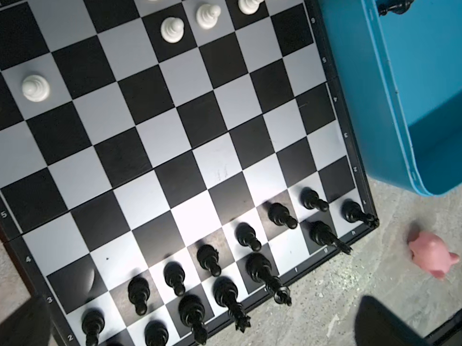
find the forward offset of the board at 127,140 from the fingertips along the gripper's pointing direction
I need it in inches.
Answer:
5.4 inches
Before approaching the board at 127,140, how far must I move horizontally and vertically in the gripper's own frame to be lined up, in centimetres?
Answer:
left by 5.0 centimetres / down by 2.1 centimetres
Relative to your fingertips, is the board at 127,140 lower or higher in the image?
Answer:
higher
